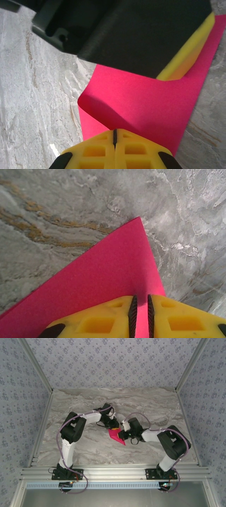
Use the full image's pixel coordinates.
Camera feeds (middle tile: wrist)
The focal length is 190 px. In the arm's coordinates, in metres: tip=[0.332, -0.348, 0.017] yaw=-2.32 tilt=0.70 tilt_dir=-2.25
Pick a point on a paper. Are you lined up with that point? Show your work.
Paper: at (102, 272)
Spot straight below the gripper: (136, 301)
Error right in the image ≈ -0.018 m
Error up in the image ≈ 0.025 m
Image right, in the arm's axes = (cos(yaw), sin(yaw)) = (cos(-2.32), sin(-2.32)) = (-0.681, -0.732)
Image up, in the arm's axes = (-sin(yaw), cos(yaw)) = (0.732, -0.681)
Move = error right * image right + error up * image up = -0.018 * (-0.681, -0.732) + 0.025 * (0.732, -0.681) = (0.031, -0.004) m
Goal = tip + move = (0.332, -0.348) + (0.031, -0.004) = (0.363, -0.352) m
Distance to move = sqrt(0.031^2 + (-0.004)^2) = 0.031 m
Lined up (within 0.02 m)? 0.031 >= 0.02, so no
